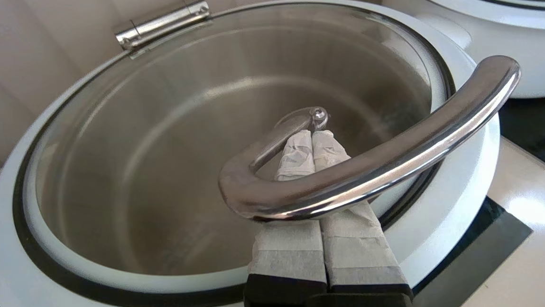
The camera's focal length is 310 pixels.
Query: camera to pixel (536, 159) distance pls
A rough figure will do.
Result: about 344 millimeters
Query: camera to pixel (8, 15) distance pls
A rough figure will do.
Result: about 268 millimeters
Query: camera to pixel (356, 283) distance pls
A rough figure will do.
Result: about 72 millimeters
Query: camera to pixel (93, 25) distance pls
A rough figure will do.
Result: about 303 millimeters
Query: camera to pixel (462, 37) distance pls
A rough figure will do.
Result: about 316 millimeters
Query: camera to pixel (245, 29) distance pls
A rough figure will do.
Result: about 291 millimeters
